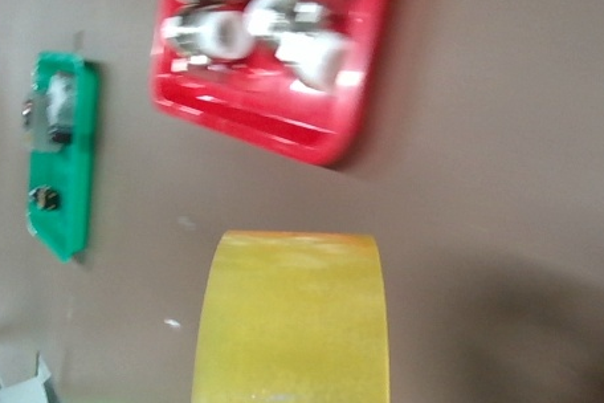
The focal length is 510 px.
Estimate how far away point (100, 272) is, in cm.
80.4
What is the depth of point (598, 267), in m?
0.268
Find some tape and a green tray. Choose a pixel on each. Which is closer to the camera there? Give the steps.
Tape: at (290, 393), depth ≈ 12.2 cm
Green tray: at (69, 223), depth ≈ 83.2 cm
Compare the depths: 12.2 < 83.2
Answer: tape
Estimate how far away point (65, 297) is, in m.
0.942
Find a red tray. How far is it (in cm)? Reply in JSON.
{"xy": [252, 101], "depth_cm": 48.2}
